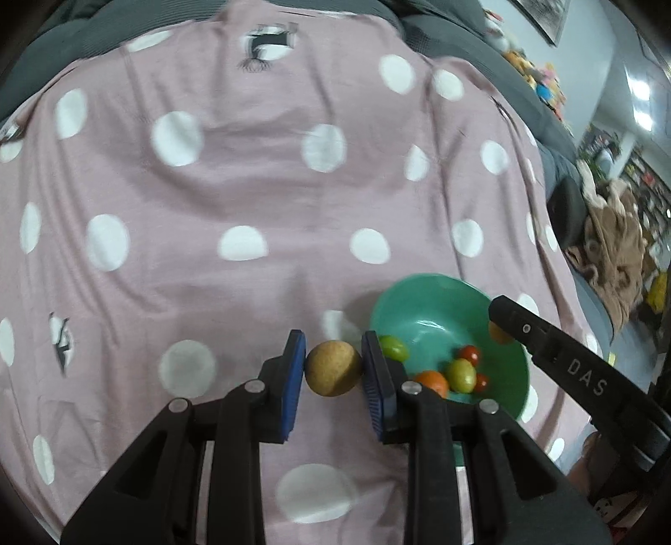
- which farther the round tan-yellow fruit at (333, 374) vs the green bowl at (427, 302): green bowl
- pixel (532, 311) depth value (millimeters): 396
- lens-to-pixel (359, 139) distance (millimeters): 341
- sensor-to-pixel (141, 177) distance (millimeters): 239
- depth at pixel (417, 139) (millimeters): 414
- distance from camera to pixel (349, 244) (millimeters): 415
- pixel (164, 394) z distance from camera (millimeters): 205
